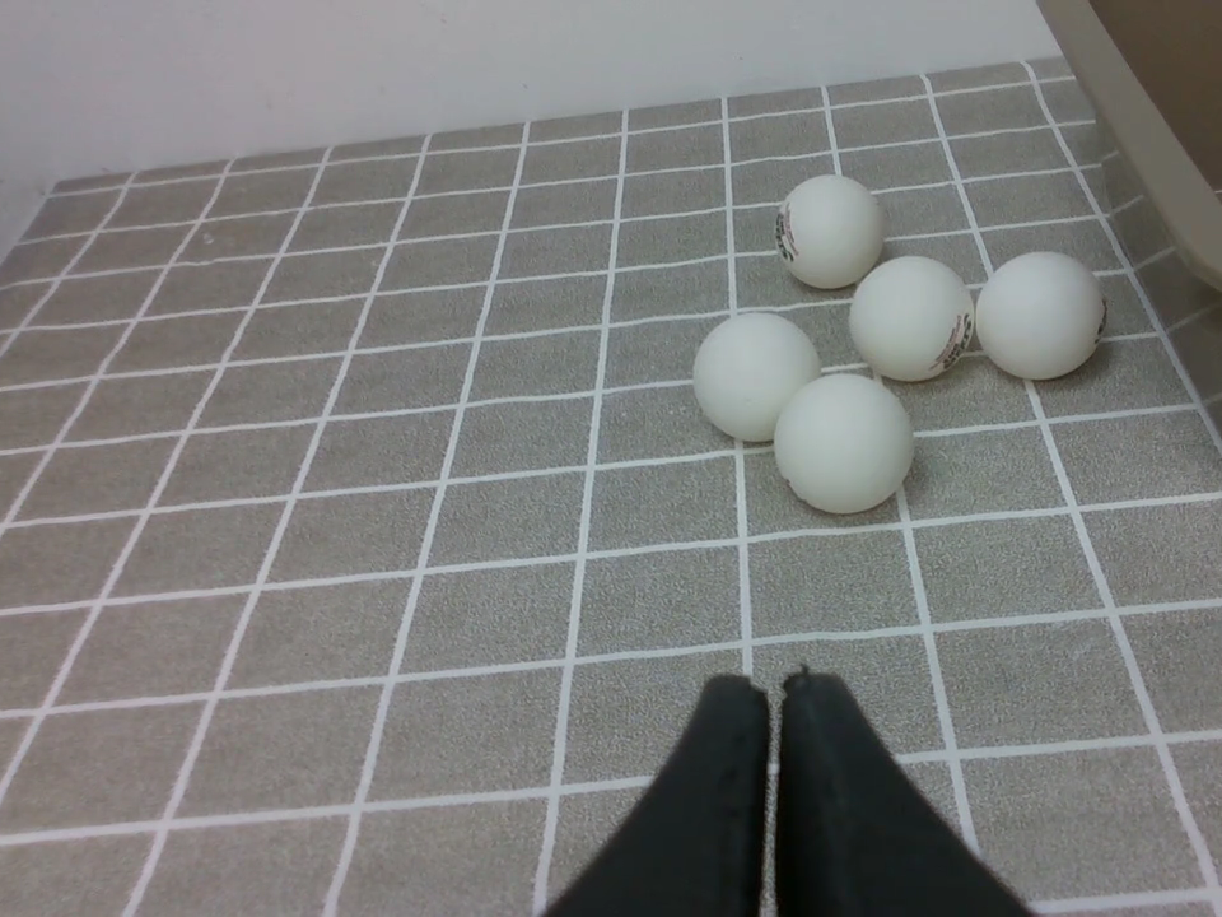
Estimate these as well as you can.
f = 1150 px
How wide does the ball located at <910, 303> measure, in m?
Approx. 0.040 meters

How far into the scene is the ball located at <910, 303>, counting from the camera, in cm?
Approx. 35.9 centimeters

